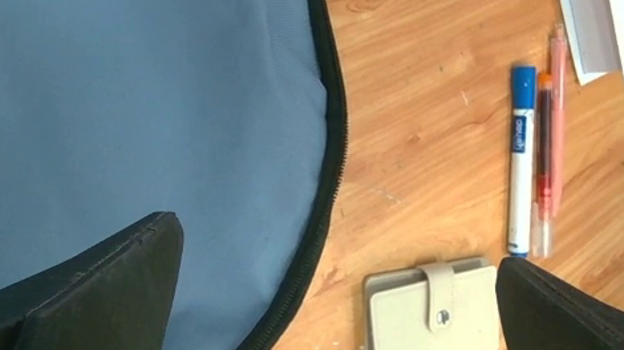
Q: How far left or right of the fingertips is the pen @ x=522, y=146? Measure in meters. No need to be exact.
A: right by 0.13 m
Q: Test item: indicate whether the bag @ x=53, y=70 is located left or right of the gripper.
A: left
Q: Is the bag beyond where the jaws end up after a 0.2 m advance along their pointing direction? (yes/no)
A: no
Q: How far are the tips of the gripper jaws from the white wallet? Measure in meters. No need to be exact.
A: ~0.26 m
